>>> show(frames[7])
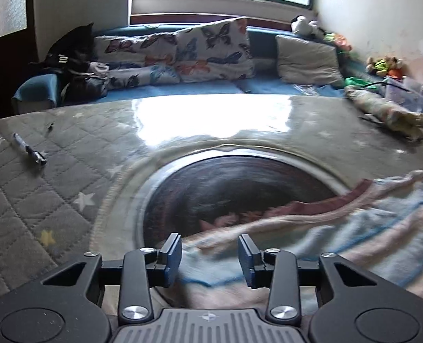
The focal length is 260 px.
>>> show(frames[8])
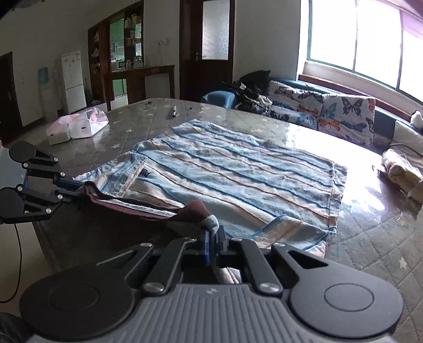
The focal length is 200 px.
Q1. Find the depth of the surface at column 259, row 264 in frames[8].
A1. 7.2 cm or so.

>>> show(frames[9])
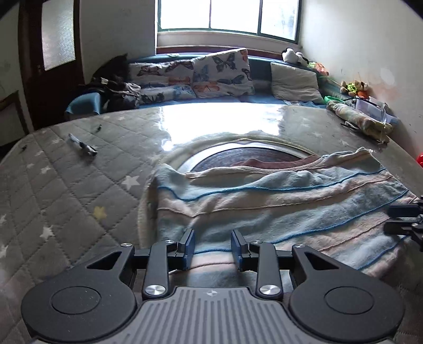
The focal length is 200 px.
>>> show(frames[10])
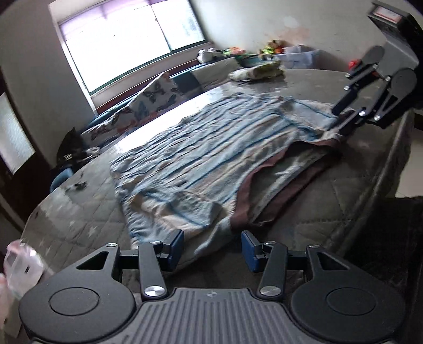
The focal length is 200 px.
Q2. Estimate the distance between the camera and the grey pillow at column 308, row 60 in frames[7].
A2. Approximately 187.2 cm.

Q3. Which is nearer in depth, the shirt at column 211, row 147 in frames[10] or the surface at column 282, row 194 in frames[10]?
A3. Should be the surface at column 282, row 194 in frames[10].

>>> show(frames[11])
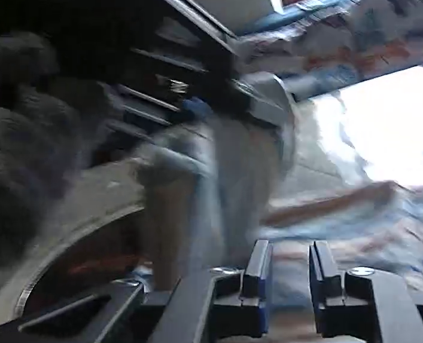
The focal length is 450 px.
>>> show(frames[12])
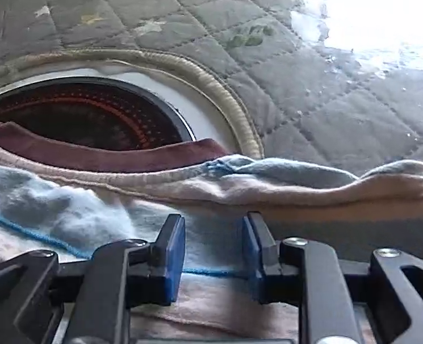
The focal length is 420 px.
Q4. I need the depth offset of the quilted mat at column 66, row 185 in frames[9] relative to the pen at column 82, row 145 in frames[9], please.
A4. Looks like -6.4 cm.

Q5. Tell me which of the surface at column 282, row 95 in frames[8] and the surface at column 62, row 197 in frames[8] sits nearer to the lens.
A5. The closer one is the surface at column 62, row 197 in frames[8].

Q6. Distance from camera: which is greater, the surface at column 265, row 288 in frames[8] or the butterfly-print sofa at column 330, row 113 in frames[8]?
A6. The butterfly-print sofa at column 330, row 113 in frames[8] is the farther one.

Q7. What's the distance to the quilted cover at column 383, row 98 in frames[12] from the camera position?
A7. It's about 23.1 cm away.

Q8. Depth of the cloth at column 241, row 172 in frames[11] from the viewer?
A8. 23.5 cm.

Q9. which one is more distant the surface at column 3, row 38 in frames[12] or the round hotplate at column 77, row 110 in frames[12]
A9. My answer is the surface at column 3, row 38 in frames[12].

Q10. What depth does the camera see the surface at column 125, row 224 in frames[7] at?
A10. The camera is 23.4 cm from the surface at column 125, row 224 in frames[7].

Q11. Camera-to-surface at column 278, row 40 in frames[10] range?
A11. About 183.9 cm.

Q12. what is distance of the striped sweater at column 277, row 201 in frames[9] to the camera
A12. It's roughly 20.9 cm from the lens.

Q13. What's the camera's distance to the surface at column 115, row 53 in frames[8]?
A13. Somewhere near 360.2 cm.

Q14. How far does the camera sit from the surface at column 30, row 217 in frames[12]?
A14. Estimated at 19.6 cm.

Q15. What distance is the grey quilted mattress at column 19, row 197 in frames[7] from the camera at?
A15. Its depth is about 24.3 cm.

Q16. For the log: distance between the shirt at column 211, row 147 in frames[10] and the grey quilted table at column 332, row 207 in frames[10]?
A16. Around 22.8 cm, point to point.

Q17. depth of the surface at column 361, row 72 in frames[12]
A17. 25.1 cm or so.

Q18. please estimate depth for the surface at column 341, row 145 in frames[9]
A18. Estimated at 36.4 cm.

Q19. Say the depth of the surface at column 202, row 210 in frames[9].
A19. Close to 18.0 cm.

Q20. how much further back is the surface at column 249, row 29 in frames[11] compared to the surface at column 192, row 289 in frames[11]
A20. I'd say 207.1 cm.

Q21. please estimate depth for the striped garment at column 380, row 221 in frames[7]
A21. Somewhere near 23.5 cm.

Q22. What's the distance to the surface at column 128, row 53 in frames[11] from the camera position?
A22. Around 19.7 cm.

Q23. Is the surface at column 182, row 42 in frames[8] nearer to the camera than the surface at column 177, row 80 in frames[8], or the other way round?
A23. It's the surface at column 182, row 42 in frames[8].

